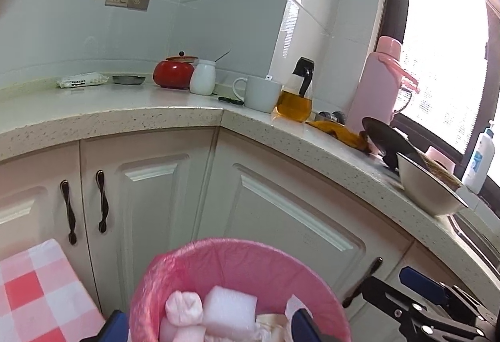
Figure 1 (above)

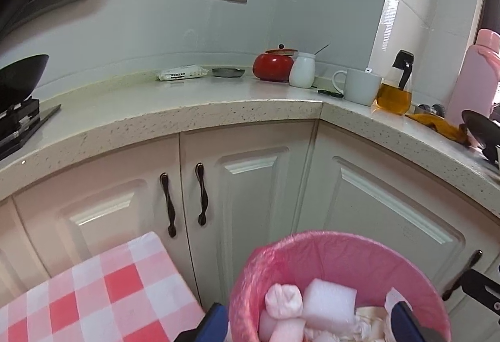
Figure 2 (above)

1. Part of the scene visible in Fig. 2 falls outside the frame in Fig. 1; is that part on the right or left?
Left
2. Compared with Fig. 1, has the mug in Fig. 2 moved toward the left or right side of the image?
Right
